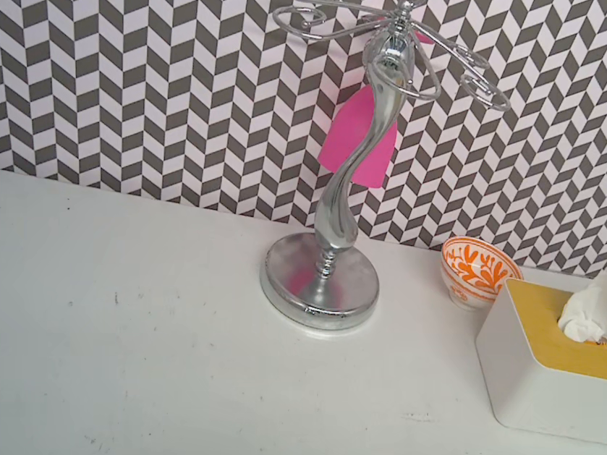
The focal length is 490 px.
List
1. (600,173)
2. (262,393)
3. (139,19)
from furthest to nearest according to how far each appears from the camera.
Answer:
1. (600,173)
2. (139,19)
3. (262,393)

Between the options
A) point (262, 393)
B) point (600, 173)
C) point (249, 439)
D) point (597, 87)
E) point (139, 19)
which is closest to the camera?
point (249, 439)

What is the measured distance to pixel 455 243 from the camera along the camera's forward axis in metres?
0.66

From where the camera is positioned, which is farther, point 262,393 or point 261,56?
point 261,56

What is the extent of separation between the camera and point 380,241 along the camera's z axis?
28.37 inches

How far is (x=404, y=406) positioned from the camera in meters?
0.50

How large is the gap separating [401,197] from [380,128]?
0.21 metres

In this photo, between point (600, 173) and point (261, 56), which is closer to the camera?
point (261, 56)

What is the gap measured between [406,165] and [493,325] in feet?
0.76

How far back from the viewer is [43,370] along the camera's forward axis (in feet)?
1.47

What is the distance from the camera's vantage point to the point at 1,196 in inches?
23.88

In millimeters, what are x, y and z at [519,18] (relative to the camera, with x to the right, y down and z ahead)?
(263, -236, 561)

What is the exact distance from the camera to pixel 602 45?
1.910 ft

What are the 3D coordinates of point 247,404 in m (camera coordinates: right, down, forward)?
(-0.049, 0.155, 0.460)

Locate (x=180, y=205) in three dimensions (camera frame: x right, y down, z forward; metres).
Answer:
(-0.160, -0.026, 0.671)

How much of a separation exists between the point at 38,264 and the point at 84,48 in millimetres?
230

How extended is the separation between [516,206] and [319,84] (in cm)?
34.7

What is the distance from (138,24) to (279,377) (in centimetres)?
39.1

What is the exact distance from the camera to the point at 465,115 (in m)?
0.63

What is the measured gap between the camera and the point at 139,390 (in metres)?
0.45

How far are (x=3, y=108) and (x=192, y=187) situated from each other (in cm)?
22.9

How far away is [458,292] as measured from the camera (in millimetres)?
626

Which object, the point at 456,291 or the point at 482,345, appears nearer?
the point at 482,345
